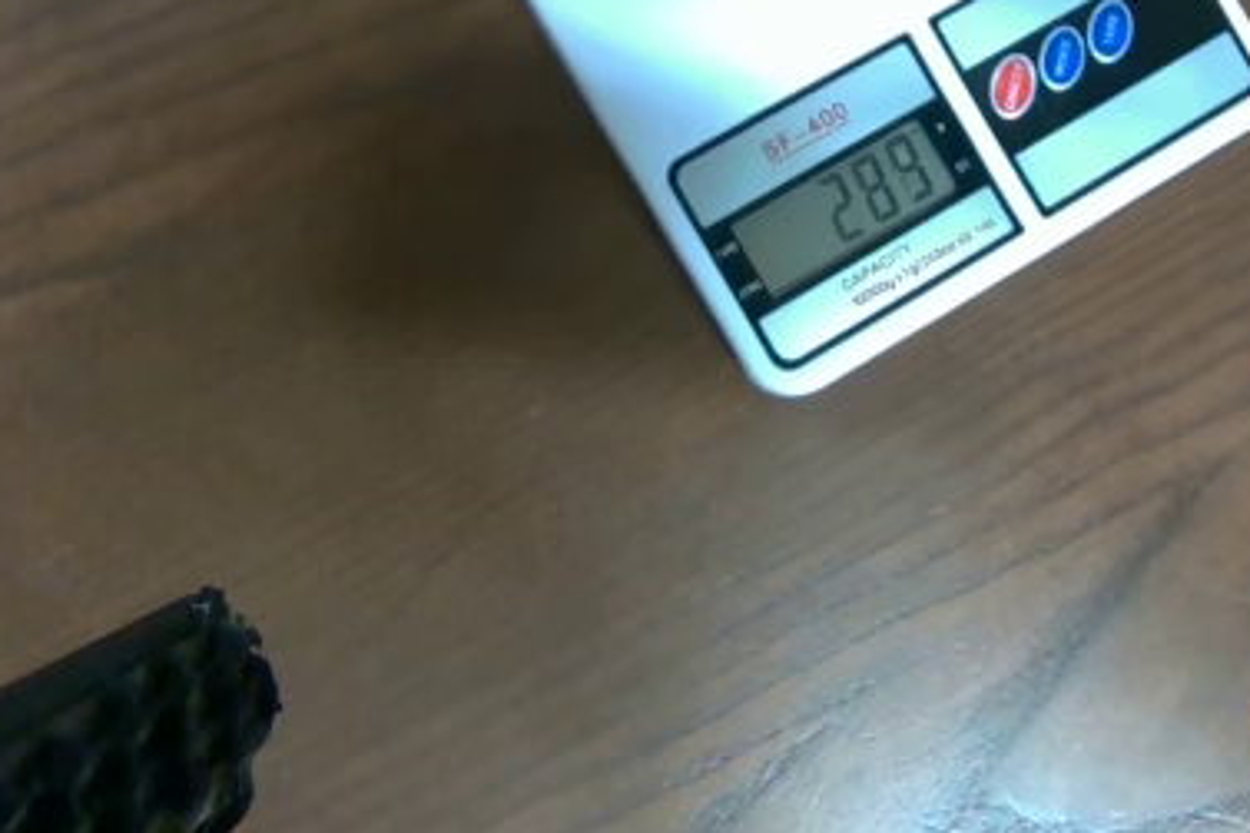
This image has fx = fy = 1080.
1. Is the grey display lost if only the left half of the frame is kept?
yes
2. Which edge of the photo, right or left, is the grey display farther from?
left
